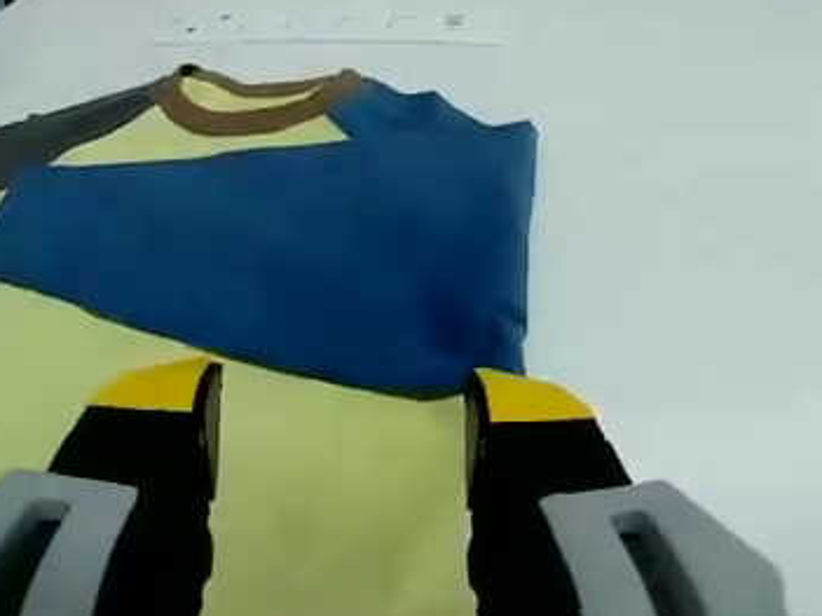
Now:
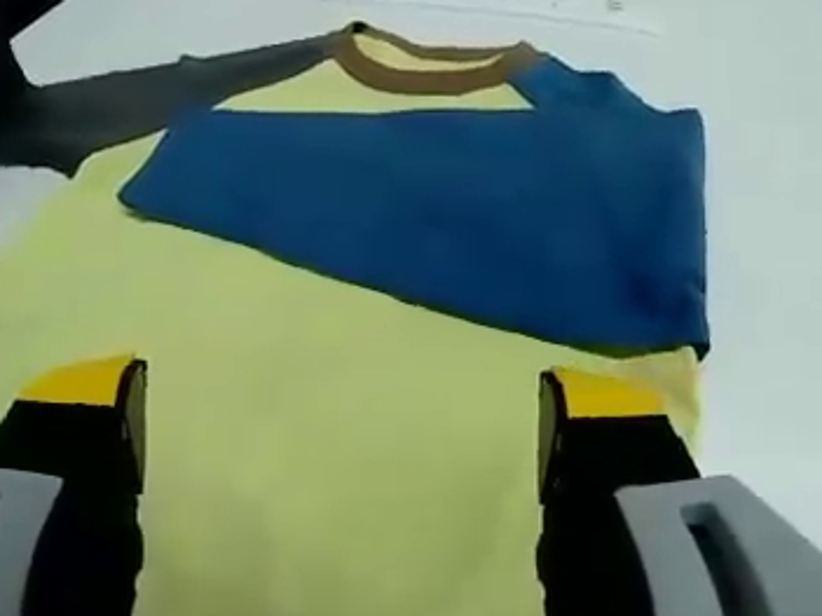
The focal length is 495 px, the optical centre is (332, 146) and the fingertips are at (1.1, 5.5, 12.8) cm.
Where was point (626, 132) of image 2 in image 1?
[447, 155]
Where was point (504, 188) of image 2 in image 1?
[310, 228]
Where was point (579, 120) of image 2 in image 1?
[397, 147]
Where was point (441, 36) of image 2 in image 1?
[268, 71]
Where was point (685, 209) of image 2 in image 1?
[504, 234]
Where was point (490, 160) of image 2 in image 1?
[303, 199]
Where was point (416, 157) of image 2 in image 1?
[226, 202]
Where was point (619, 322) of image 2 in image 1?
[425, 362]
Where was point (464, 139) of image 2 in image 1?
[278, 179]
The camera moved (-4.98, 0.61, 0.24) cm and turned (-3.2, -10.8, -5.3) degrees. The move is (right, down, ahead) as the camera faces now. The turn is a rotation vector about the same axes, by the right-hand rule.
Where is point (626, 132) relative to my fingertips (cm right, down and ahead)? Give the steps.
In image 1: (447, 155)
Lens distortion: too large to triangulate
Depth by eye ≈ 22.2 cm
Right of the camera ≈ 15.1 cm
Down from the camera ≈ -0.7 cm
From the fingertips = (right, down, depth) − fingertips = (15.1, -0.7, 22.2) − (1.1, 5.5, 12.8) = (14.0, -6.2, 9.4) cm
Would closing now pinch that exact spot? no
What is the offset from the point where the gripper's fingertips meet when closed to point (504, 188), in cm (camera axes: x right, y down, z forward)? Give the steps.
In image 1: (310, 228)
Lens distortion: too large to triangulate
Depth by eye ≈ 21.5 cm
Right of the camera ≈ 7.8 cm
Down from the camera ≈ 1.9 cm
From the fingertips = (right, down, depth) − fingertips = (7.8, 1.9, 21.5) − (1.1, 5.5, 12.8) = (6.7, -3.6, 8.7) cm
Would closing now pinch that exact spot? no
